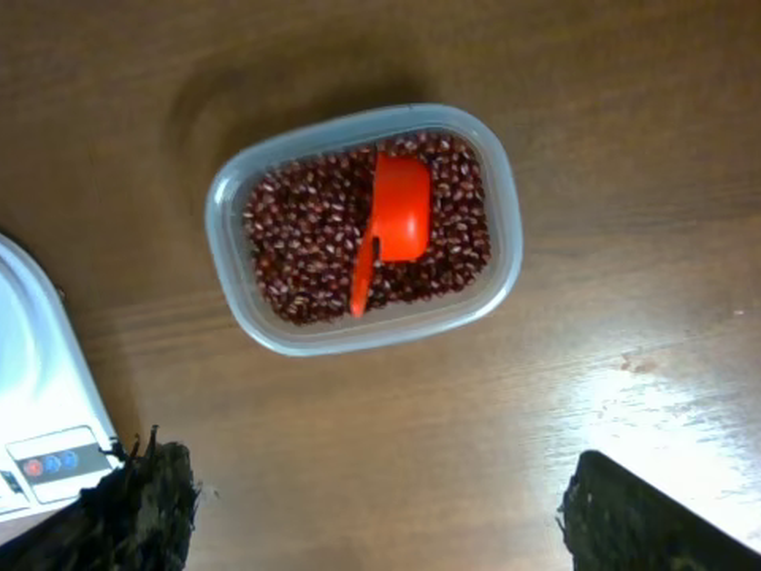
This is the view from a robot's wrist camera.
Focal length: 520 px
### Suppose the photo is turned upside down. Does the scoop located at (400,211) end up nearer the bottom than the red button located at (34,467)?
yes

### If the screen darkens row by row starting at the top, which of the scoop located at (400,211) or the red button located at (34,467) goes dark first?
the scoop

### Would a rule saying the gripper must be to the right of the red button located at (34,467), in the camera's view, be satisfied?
yes

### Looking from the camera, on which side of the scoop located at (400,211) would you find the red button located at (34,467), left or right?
left

